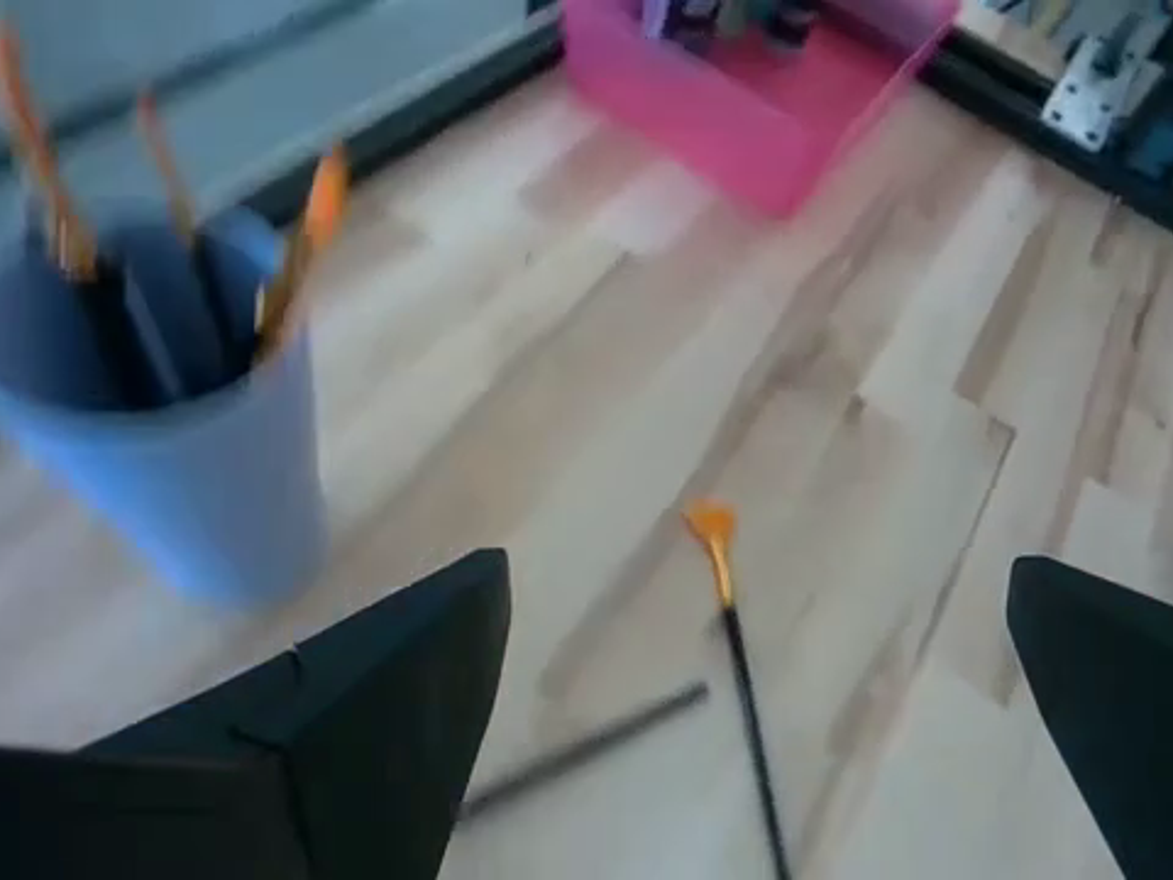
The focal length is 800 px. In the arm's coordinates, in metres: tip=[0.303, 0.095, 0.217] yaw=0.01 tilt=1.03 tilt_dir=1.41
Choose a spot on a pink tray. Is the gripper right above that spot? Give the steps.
Pink tray: at (758, 113)
Spot straight below the gripper: (556, 867)
Offset right in the image ≈ 0.060 m
Offset up in the image ≈ 0.352 m
Image right, in the arm's axes = (cos(yaw), sin(yaw)) = (cos(0.01), sin(0.01)) = (1.000, 0.010)
Image up, in the arm's axes = (-sin(yaw), cos(yaw)) = (-0.010, 1.000)
Move = offset right × image right + offset up × image up = 0.060 × (1.000, 0.010) + 0.352 × (-0.010, 1.000) = (0.056, 0.353) m
Goal = tip + move = (0.303, 0.095) + (0.056, 0.353) = (0.359, 0.448) m
Distance to move = √(0.056² + 0.353²) = 0.357 m
Lined up (within 0.02 m)? 0.357 ≥ 0.02, so no
